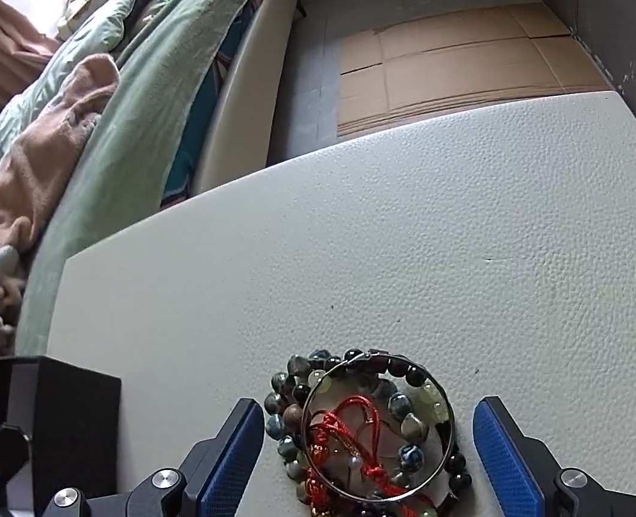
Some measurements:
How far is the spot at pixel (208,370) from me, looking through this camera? The depth is 169 millimeters.
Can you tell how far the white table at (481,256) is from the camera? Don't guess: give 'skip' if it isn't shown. About 132 millimeters.
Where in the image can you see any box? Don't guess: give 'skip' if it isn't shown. (59,419)
